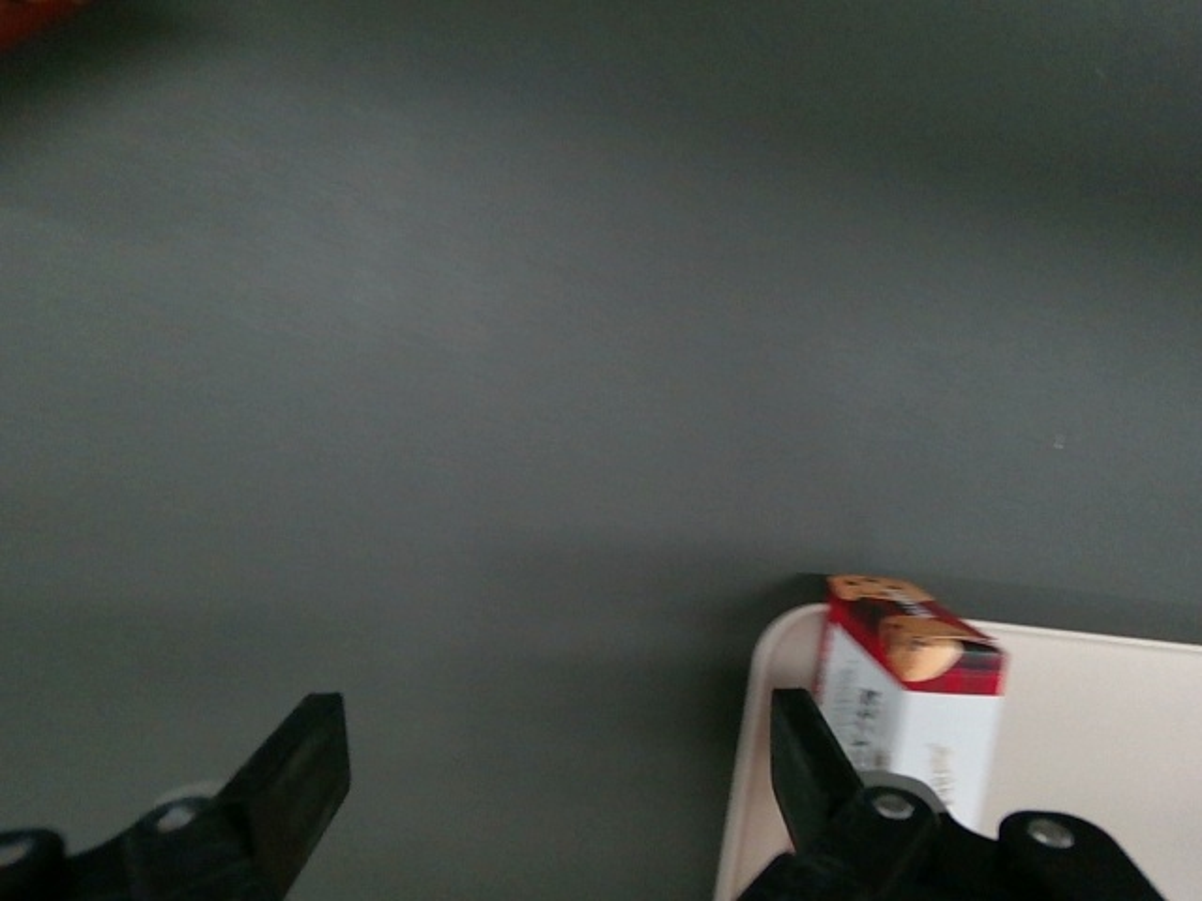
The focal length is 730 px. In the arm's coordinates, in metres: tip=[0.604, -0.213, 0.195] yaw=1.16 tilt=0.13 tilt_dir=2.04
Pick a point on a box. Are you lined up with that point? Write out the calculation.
Box: at (908, 689)
Spot straight below the gripper: (545, 542)
Error right in the picture ≈ 0.132 m
Error up in the picture ≈ -0.041 m
Picture right, in the arm's axes = (cos(yaw), sin(yaw)) = (cos(1.16), sin(1.16)) = (0.399, 0.917)
Picture up, in the arm's axes = (-sin(yaw), cos(yaw)) = (-0.917, 0.399)
Move = error right × picture right + error up × picture up = 0.132 × (0.399, 0.917) + (-0.041) × (-0.917, 0.399) = (0.090, 0.105) m
New position = tip + move = (0.604, -0.213) + (0.090, 0.105) = (0.694, -0.108) m
Distance to move = √(0.090² + 0.105²) = 0.138 m
Lined up (within 0.02 m)? 0.138 ≥ 0.02, so no
